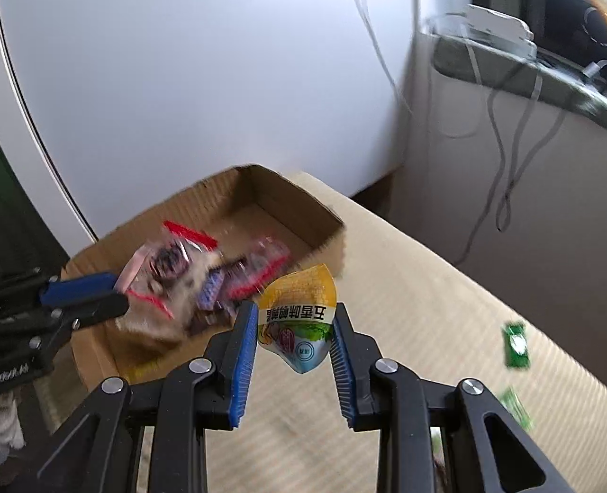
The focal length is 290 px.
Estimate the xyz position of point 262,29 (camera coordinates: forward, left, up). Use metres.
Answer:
(0.274, 0.045, 0.257)

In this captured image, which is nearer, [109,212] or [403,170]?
[109,212]

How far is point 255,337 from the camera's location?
0.356 feet

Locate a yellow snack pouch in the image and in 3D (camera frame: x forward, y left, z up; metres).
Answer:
(299,317), at (0.104, 0.001, -0.026)

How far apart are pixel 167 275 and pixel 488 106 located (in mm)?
547

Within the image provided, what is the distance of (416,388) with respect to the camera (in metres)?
0.07

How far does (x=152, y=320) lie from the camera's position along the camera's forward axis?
21.5 centimetres

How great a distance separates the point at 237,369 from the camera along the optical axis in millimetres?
77

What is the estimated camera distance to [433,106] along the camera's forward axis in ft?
1.62

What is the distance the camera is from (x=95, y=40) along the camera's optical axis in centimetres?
16.7

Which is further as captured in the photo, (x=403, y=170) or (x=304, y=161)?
(x=403, y=170)

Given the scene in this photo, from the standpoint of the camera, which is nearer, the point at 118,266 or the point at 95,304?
the point at 95,304

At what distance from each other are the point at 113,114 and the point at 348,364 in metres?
0.30

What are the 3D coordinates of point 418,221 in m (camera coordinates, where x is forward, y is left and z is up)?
(0.689, -0.287, 0.061)

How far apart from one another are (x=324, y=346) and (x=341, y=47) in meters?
0.42

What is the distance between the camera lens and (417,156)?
598mm

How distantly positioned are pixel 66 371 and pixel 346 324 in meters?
0.30

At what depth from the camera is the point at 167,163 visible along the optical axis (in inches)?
11.86
